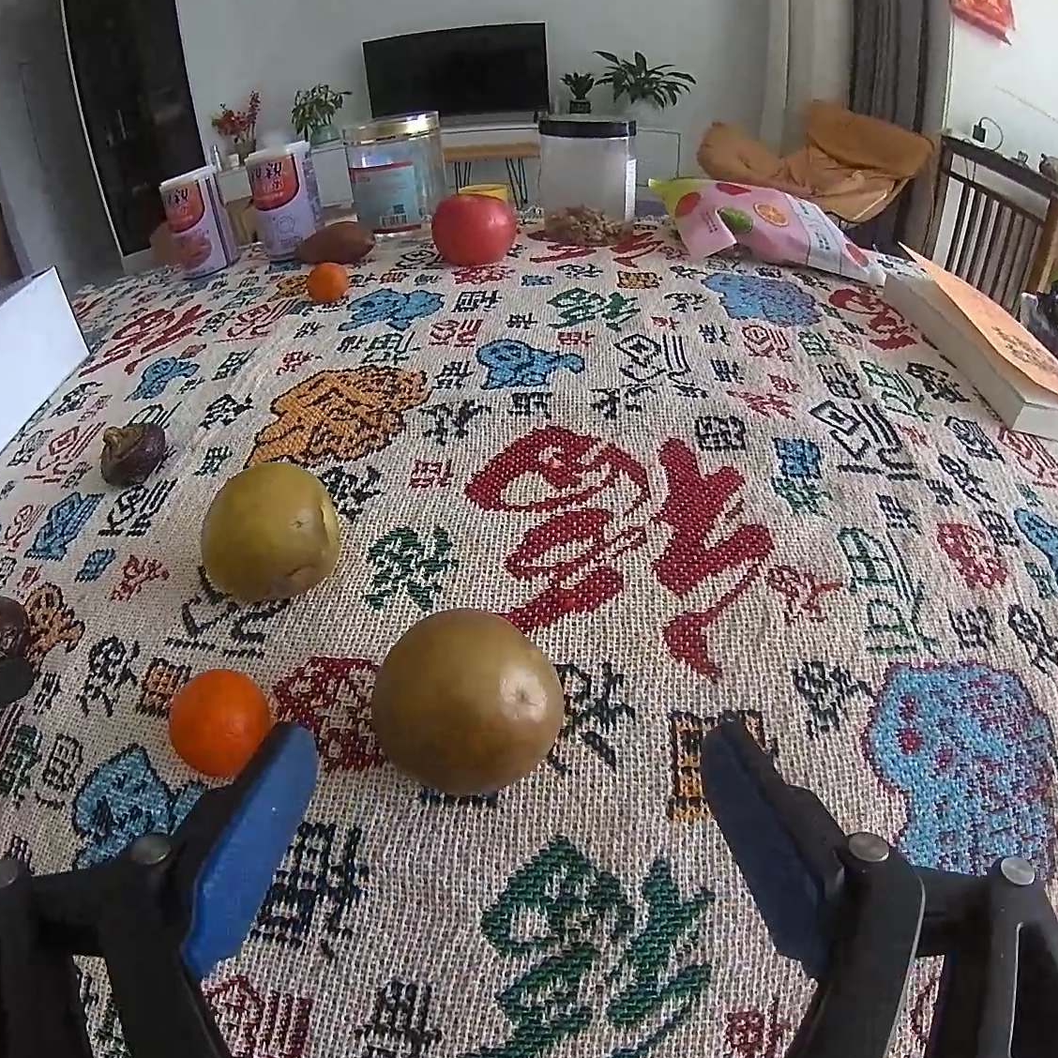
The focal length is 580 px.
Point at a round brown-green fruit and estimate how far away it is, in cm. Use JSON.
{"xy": [469, 714], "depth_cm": 12.6}
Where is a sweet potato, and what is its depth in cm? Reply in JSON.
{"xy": [335, 242], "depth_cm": 42.4}
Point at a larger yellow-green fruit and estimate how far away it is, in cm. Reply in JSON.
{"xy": [269, 531], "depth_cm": 17.3}
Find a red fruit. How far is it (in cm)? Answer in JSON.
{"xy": [474, 228], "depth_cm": 38.1}
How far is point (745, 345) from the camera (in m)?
0.306
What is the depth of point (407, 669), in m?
0.132
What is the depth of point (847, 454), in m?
0.236
